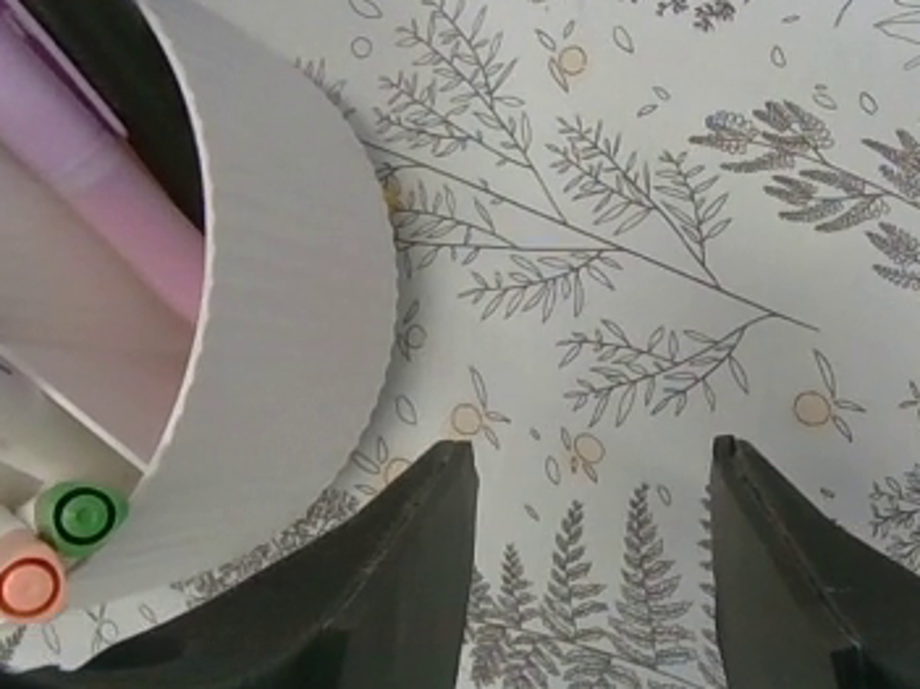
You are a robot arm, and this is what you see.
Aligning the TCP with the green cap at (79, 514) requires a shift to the left.
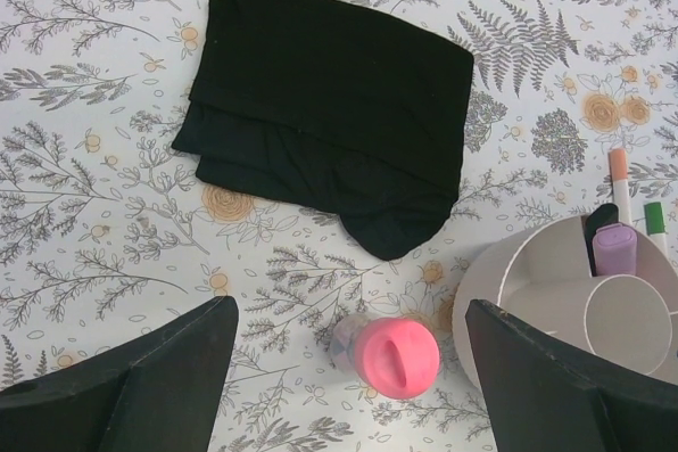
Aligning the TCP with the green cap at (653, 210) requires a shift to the right.
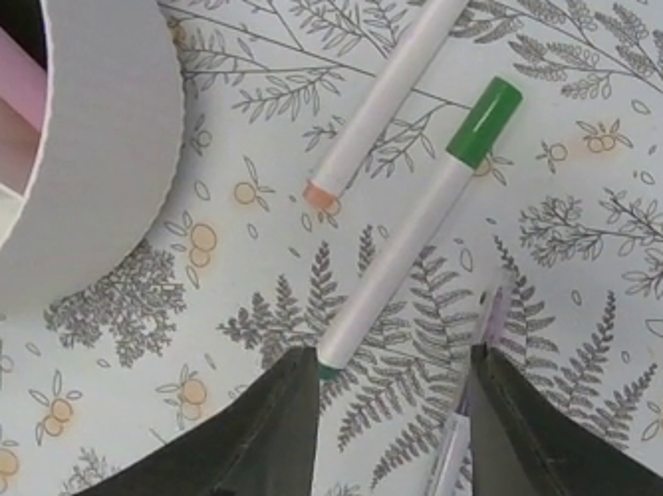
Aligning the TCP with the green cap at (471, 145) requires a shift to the right.
